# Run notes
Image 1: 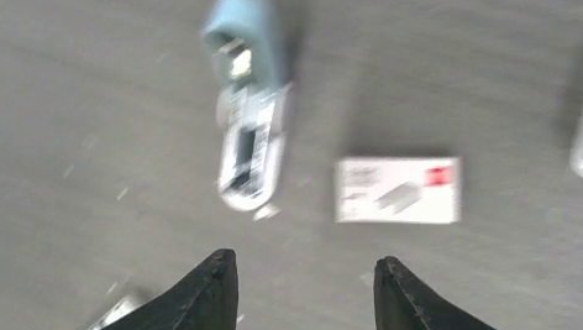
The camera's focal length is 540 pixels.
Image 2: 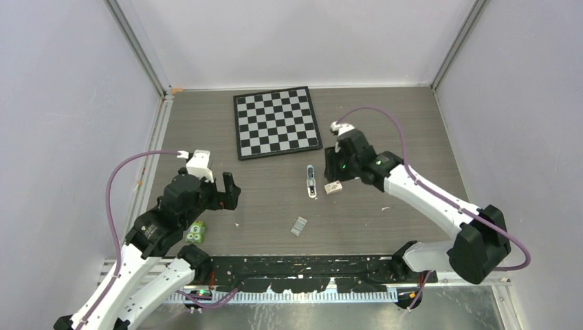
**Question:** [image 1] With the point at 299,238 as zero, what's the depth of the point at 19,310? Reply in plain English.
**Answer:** Estimated 1.9 inches.

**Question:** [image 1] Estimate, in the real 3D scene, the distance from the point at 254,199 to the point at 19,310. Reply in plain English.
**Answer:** It's about 6.8 inches.

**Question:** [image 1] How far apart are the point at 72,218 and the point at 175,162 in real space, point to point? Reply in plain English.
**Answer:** ~2.9 inches

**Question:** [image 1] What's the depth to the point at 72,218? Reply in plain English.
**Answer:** About 12.2 inches.

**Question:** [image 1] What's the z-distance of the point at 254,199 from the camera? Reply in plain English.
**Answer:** It's about 10.8 inches away.

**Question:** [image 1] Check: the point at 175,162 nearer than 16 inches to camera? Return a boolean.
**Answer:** True

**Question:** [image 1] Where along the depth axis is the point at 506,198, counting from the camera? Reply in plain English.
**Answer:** I'd estimate 9.9 inches.

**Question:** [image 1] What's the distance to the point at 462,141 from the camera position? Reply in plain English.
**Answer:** Approximately 10.0 inches.

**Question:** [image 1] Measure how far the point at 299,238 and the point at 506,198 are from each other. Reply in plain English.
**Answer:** It's about 4.1 inches.

